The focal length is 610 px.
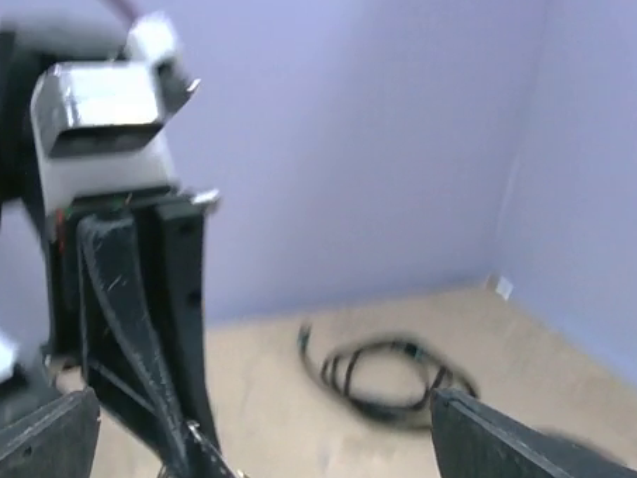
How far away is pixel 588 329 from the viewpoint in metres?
0.920

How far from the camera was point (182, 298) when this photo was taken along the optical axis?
27.1 centimetres

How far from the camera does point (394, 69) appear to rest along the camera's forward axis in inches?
34.13

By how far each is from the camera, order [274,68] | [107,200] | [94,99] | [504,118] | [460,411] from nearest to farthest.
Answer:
[460,411] < [94,99] < [107,200] < [274,68] < [504,118]

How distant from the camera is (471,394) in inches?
30.41

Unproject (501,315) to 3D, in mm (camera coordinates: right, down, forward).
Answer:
(285, 121, 976)

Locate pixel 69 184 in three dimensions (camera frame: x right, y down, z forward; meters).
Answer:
(-0.106, -0.023, 0.253)

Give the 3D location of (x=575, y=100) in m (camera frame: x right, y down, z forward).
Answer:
(0.365, -0.196, 0.909)

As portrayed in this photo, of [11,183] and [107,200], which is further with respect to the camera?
[11,183]

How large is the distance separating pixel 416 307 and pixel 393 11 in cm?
43.8

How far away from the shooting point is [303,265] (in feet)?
3.038

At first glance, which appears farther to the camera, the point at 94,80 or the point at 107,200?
the point at 107,200

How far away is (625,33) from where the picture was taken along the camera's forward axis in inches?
32.69

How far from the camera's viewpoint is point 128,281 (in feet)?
0.838

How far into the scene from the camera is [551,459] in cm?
9.4

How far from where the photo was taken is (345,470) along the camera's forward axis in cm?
63.7

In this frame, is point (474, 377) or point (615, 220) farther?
point (615, 220)

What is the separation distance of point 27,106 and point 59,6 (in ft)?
1.370

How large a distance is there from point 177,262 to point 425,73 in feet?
2.307

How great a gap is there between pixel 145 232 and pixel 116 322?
0.135 feet

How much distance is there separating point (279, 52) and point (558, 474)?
2.460 ft

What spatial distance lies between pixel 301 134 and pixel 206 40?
18.2cm

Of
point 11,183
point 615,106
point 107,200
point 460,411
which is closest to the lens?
point 460,411
